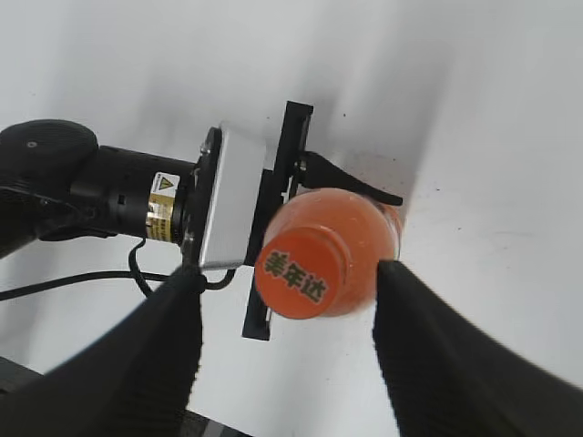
How far away does the surface at [214, 363] sit from the point where this was shot?
42.0 centimetres
Between the surface at [373, 36] and the surface at [260, 367], how far is it?
30.5 centimetres
Which of the surface at [15, 214] and the surface at [260, 367] is at the greater distance from the camera?
the surface at [260, 367]
